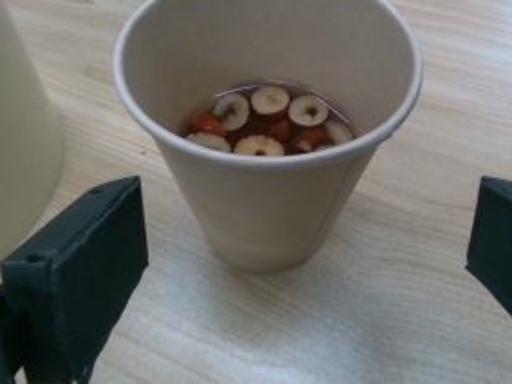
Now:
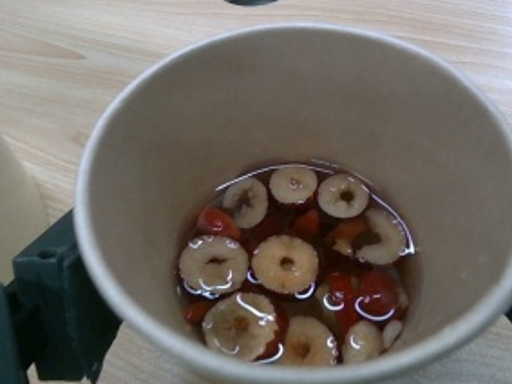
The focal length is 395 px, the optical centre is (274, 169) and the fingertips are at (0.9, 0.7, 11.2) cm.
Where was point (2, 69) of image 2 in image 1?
[17, 9]
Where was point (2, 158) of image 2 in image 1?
[34, 78]
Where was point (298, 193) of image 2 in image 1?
[273, 107]
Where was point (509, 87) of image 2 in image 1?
[466, 49]
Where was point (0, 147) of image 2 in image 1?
[32, 69]
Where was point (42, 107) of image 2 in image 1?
[55, 43]
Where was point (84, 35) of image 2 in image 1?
out of view
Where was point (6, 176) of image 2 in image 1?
[35, 93]
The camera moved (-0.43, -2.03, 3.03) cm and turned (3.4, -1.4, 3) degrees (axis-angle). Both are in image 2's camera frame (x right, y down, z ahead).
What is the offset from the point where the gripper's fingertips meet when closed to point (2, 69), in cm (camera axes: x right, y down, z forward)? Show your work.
Match in image 1: (17, 9)
Lens distortion: small
Corrected for the turn = (17, 9) rotated by (-3.4, 1.4, -3) degrees = (29, 51)
Shift in x = 29 - 2 = 27 px
Pixels from centre = 29 - 274 = -245 px
Depth = (focal length × move right - pixels from centre × move ahead) / shift = (395 × (-0.43) - (-245) × 3.03) / 27 = (-169.85 - (-742.35)) / 27 = 572.5 / 27 = 21.2 cm
Right of the camera = (x - centre x) × depth / focal length = (2 - 274) × 21.2 / 395 = -14.6 cm
Down from the camera = (y - centre y) × depth / focal length = (69 - 169) × 21.2 / 395 = -5.4 cm
Offset = (right, down, depth) - fingertips = (-14.6, -5.4, 21.2) - (0.9, 0.7, 11.2) = (-15.5, -6.1, 10.0) cm
Between the fingers? no
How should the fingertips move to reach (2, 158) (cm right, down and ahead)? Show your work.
Match in image 1: (34, 78)
Lens distortion: small
Corrected for the turn = (34, 78) rotated by (-3.4, 1.4, -3) degrees = (46, 116)
Shift in x = 46 - 2 = 44 px
Pixels from centre = 46 - 274 = -228 px
Depth = (focal length × move right - pixels from centre × move ahead) / shift = (395 × (-0.43) - (-228) × 3.03) / 44 = (-169.85 - (-690.84)) / 44 = 520.99 / 44 = 11.8 cm
Right of the camera = (x - centre x) × depth / focal length = (2 - 274) × 11.8 / 395 = -8.1 cm
Down from the camera = (y - centre y) × depth / focal length = (158 - 169) × 11.8 / 395 = -0.3 cm
Offset = (right, down, depth) - fingertips = (-8.1, -0.3, 11.8) - (0.9, 0.7, 11.2) = (-9.0, -1.0, 0.6) cm
Between the fingers? no
